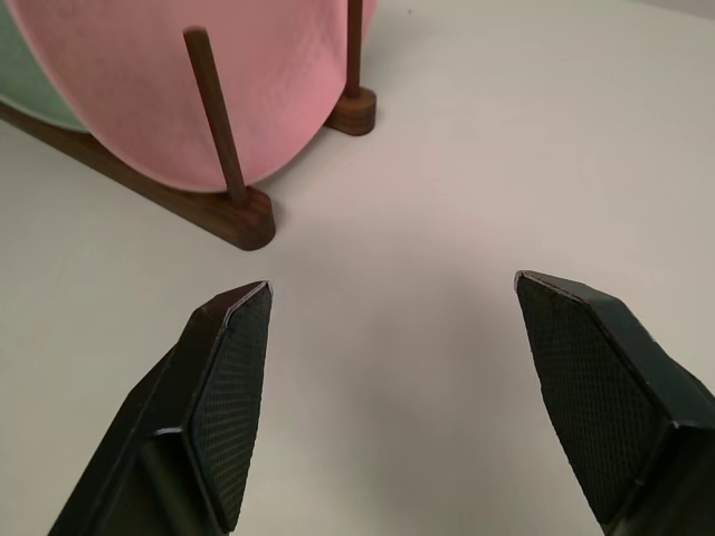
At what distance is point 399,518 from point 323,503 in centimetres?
2.5

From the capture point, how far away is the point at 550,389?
86 millimetres

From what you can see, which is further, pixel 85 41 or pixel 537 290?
pixel 85 41

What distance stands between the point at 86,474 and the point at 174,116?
0.154 meters

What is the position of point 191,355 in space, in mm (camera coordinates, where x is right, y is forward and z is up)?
(-24, 67, -13)

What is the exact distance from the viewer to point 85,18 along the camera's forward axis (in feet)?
0.440

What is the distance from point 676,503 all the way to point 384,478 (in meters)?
0.104

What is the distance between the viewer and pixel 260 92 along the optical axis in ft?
0.744

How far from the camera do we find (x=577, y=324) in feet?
0.249

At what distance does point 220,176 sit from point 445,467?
0.149 m

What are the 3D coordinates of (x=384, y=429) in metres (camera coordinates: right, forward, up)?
(0.012, 0.159, -0.059)

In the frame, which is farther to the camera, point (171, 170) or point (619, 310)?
point (171, 170)

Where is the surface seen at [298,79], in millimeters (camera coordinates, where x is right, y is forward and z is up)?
(-29, 241, 103)

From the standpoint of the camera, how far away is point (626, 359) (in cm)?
6.4

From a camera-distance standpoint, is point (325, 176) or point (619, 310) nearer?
point (619, 310)

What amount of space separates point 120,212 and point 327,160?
0.383 feet

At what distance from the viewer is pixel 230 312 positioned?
0.249 feet

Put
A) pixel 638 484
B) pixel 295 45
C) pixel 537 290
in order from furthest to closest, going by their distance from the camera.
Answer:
pixel 295 45 > pixel 537 290 > pixel 638 484

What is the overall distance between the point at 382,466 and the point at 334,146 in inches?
7.12

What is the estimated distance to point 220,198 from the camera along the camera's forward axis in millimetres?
207

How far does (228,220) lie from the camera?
0.661 feet

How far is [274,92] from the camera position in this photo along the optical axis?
233mm

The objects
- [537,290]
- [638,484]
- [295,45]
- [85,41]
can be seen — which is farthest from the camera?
[295,45]
